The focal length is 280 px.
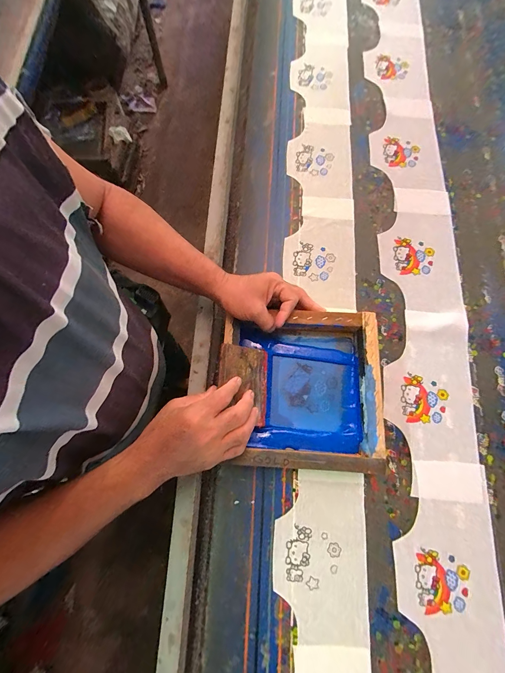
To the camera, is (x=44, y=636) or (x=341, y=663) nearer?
(x=341, y=663)

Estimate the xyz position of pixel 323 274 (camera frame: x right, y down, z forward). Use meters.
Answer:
(0.134, -0.117, 0.523)

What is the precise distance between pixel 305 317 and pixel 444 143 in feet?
1.781

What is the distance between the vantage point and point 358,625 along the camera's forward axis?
1.275ft

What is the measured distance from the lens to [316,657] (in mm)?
378

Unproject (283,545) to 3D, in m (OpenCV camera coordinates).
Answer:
(0.046, 0.312, 0.413)

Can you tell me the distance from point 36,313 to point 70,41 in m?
1.905

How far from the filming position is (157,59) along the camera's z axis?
5.901 ft

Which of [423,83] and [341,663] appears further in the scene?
[423,83]

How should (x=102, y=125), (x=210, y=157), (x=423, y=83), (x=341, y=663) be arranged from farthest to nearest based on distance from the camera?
(x=210, y=157) → (x=102, y=125) → (x=423, y=83) → (x=341, y=663)

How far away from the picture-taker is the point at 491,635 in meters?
0.386

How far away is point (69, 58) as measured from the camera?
135.2 centimetres

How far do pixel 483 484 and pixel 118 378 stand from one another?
0.575 metres

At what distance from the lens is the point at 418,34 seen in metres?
0.693

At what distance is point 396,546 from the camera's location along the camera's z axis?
0.415 meters

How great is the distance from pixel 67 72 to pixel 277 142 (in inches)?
59.34

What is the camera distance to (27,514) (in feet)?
1.006

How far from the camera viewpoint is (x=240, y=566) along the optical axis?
0.408 meters

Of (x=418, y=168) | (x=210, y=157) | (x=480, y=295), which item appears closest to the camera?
(x=480, y=295)

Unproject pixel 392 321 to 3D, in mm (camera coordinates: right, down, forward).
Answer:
(257, -28, 507)

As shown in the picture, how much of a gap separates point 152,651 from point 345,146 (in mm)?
1977

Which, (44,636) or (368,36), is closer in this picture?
(368,36)

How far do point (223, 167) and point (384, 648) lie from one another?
87.7 cm
